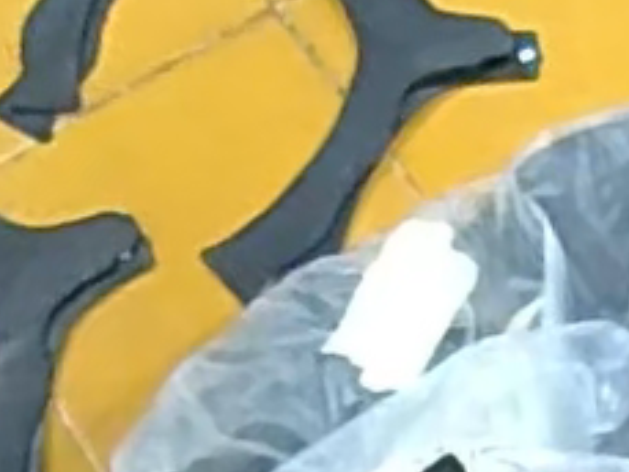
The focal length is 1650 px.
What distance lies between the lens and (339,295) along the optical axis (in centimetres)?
70.8

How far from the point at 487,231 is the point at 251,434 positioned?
0.554ft

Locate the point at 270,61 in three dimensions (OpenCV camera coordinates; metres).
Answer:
(-0.022, -0.086, 0.810)

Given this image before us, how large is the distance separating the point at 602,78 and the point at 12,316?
1.025ft

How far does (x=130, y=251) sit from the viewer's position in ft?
2.52

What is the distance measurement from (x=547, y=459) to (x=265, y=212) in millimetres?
255

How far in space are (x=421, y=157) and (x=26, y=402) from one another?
0.22 meters

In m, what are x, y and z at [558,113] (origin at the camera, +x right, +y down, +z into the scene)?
(0.120, -0.060, 0.813)

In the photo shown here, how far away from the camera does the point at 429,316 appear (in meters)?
0.70

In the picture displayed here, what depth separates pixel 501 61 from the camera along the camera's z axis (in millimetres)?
818

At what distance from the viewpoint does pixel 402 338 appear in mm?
691

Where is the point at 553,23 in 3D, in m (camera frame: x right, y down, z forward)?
(0.120, -0.107, 0.832)

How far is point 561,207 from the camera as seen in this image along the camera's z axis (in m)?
0.75

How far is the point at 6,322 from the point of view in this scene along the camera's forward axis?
2.462 feet

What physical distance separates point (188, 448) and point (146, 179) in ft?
0.60

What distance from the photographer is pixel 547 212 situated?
0.75m

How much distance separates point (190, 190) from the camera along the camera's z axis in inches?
30.78

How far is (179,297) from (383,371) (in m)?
0.13
